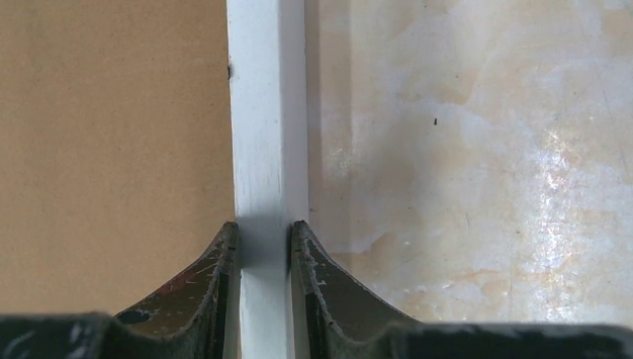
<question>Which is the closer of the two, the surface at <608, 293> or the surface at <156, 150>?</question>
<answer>the surface at <608, 293></answer>
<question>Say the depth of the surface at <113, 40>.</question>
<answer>roughly 16.2 centimetres</answer>
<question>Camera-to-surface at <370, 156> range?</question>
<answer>roughly 15.5 centimetres</answer>
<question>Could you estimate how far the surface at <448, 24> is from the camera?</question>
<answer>roughly 14.2 centimetres</answer>
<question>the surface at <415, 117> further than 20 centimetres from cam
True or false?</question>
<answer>false</answer>
